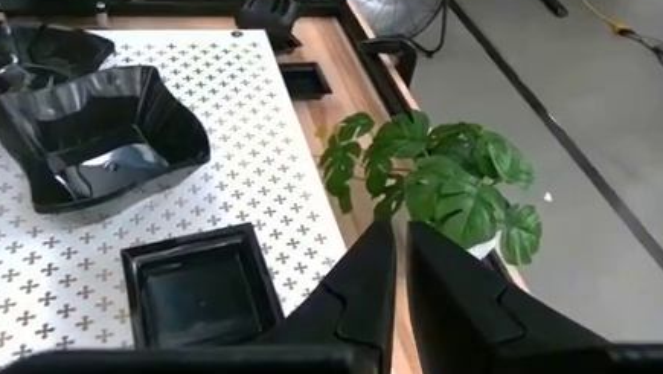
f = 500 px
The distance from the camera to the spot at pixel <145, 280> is 231 mm.
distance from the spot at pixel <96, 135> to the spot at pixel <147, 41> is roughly 112 mm
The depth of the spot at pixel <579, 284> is 1539 mm.
